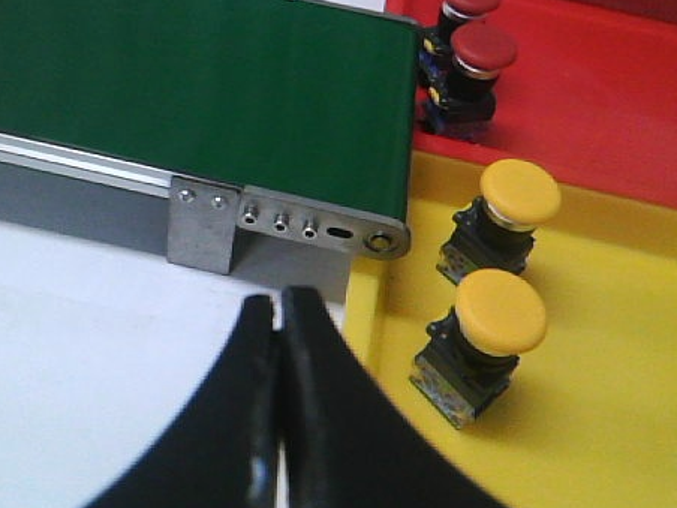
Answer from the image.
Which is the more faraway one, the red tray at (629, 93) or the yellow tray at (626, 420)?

the red tray

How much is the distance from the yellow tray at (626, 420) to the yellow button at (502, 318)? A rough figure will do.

About 116 millimetres, straight-line.

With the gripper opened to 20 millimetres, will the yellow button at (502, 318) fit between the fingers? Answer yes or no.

no

